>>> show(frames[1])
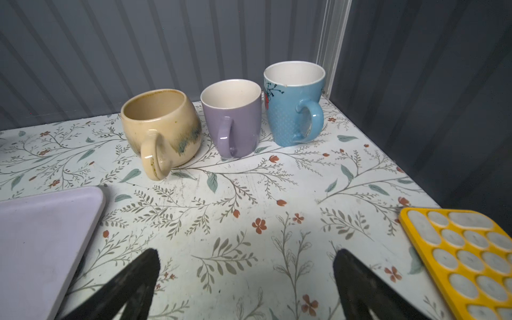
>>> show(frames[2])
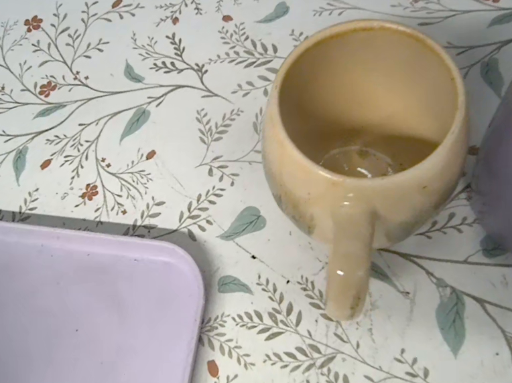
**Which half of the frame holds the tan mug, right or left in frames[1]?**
left

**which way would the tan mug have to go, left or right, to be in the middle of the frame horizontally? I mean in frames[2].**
left

